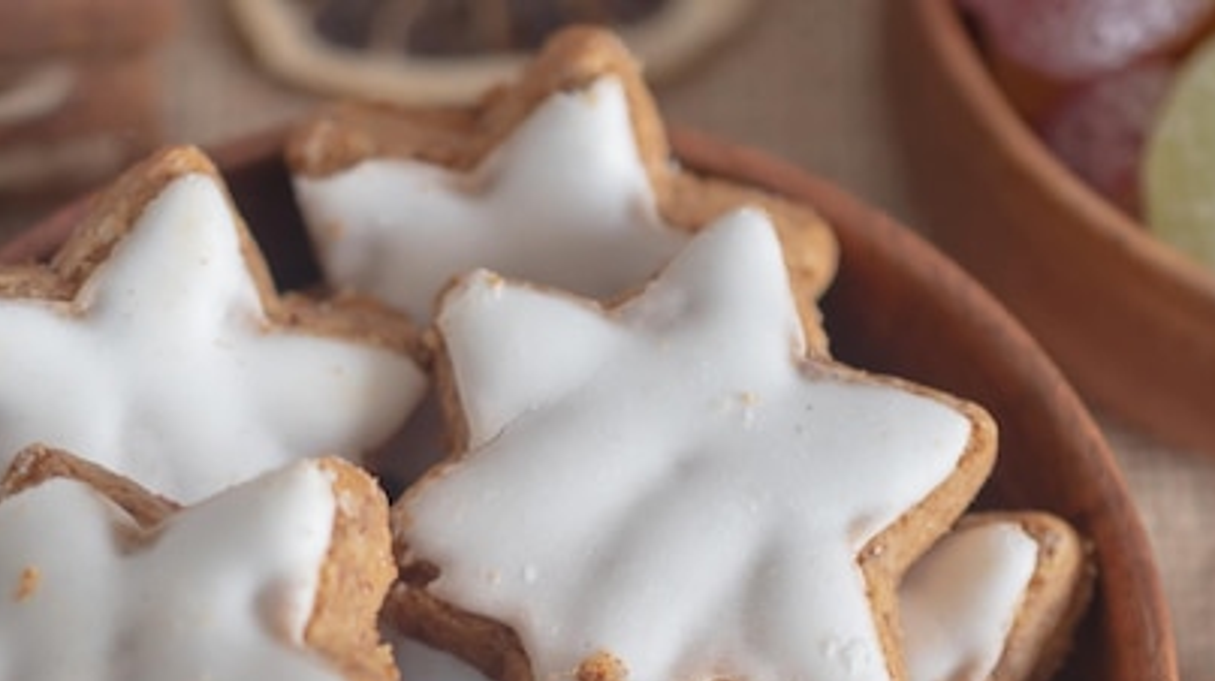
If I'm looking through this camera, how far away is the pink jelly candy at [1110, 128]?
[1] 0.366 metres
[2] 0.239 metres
[1] 0.366 metres
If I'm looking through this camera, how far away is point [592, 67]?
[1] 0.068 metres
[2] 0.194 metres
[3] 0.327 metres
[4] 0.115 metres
[3] 0.327 metres
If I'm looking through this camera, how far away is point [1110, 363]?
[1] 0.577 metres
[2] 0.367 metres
[2] 0.367 metres
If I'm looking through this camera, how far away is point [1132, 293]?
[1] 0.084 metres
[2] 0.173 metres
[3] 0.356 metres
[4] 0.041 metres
[3] 0.356 metres
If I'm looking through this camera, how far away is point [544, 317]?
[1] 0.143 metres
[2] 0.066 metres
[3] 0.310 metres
[3] 0.310 metres
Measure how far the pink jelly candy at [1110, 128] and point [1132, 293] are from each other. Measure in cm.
2.1 centimetres
